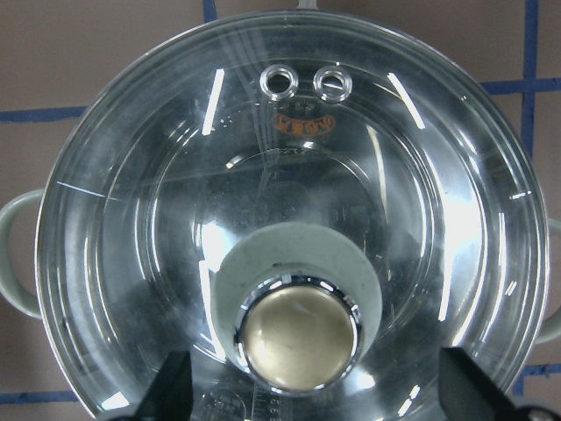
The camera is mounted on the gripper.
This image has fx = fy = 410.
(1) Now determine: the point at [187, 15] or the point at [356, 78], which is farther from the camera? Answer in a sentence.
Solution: In terms of distance to the camera, between the point at [187, 15] and the point at [356, 78] the larger belongs to the point at [187, 15].
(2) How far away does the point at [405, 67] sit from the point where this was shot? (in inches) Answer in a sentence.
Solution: The point at [405, 67] has a depth from the camera of 7 in.
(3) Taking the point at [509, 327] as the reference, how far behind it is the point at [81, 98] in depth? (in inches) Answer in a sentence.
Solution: The extra depth of the point at [81, 98] over the point at [509, 327] is 5 in.
